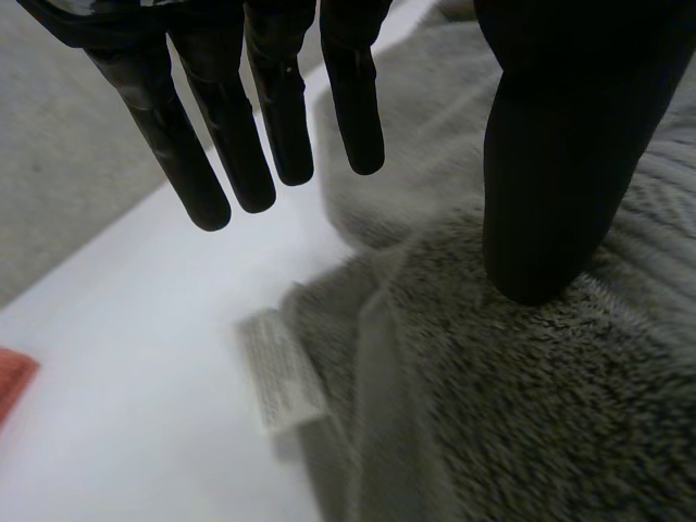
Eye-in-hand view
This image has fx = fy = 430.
Query: If I'm looking through this camera, how far away is the white label at (277, 373)? Round it.
Result: 0.20 m
Query: If I'm looking through this camera, how far away is the spot at (44, 44)? Round it.
Result: 0.47 m
Query: If I'm looking through this camera, how far away is the spot at (9, 152)? Round it.
Result: 0.47 m
Query: If I'm looking through this camera, how far away is the spot at (204, 355)? Round it.
Result: 0.23 m
Query: If I'm looking through this camera, how far away is the spot at (119, 370)? Round it.
Result: 0.27 m
Query: If I'm looking through this camera, how far away is the spot at (209, 247)? Round it.
Result: 0.34 m
Query: Which has the larger depth value, the spot at (290, 222) or the spot at (295, 397)?
Result: the spot at (290, 222)
